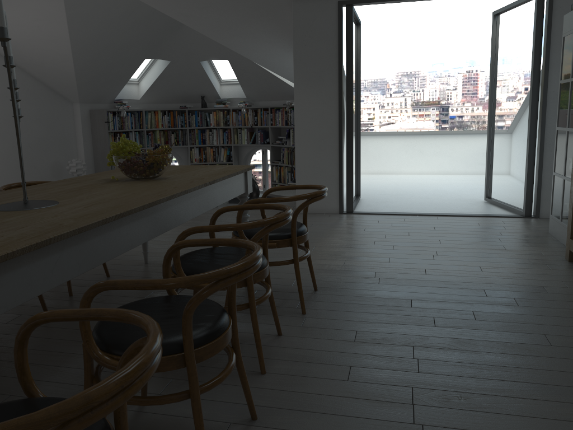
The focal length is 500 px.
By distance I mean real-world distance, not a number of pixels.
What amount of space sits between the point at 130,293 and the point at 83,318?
7.42 feet

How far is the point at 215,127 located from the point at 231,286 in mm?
9018

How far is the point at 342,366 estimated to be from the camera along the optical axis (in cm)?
233

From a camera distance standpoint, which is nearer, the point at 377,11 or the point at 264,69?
the point at 264,69

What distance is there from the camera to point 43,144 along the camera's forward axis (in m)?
8.28

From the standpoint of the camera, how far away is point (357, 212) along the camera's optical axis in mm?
5888

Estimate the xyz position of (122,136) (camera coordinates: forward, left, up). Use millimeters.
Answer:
(3006, 992, 386)

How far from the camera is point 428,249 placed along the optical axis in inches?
168

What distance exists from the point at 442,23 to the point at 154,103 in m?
14.7

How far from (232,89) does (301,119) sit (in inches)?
202

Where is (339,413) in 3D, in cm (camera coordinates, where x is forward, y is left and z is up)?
(196, -21, -84)

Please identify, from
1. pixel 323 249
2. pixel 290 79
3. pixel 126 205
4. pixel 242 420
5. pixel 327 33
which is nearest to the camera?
pixel 242 420

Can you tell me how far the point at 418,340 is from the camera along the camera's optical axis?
8.47 feet

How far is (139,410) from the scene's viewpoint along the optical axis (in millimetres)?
2016

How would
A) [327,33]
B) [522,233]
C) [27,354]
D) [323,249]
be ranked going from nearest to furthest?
[27,354], [323,249], [522,233], [327,33]

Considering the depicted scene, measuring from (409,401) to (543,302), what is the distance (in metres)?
1.50

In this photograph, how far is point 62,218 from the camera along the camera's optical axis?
1915mm

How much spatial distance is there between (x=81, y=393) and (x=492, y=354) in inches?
83.9

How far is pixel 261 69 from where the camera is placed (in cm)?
923

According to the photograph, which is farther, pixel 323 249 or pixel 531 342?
pixel 323 249

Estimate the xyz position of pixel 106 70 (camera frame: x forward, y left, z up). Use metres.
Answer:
(8.39, 3.04, 2.19)

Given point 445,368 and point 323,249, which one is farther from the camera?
point 323,249

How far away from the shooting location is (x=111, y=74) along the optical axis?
8662 mm
